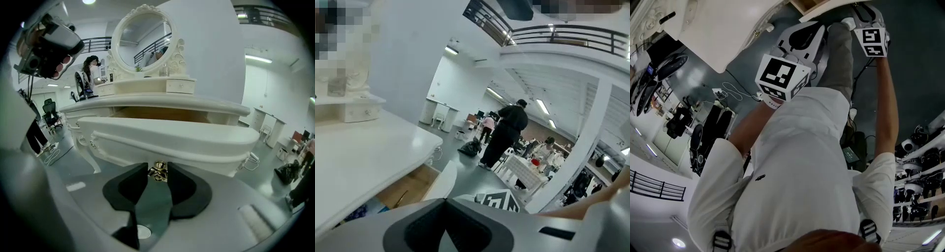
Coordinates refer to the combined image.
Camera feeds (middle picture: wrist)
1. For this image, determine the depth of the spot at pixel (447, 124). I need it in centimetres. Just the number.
313
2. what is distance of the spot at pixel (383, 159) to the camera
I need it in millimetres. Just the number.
191
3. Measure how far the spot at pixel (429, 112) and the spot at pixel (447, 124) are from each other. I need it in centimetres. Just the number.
64
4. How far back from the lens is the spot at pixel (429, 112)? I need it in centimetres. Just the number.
298
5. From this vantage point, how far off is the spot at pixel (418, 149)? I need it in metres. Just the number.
0.31
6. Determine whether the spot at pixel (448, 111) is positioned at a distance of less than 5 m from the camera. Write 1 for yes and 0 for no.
1
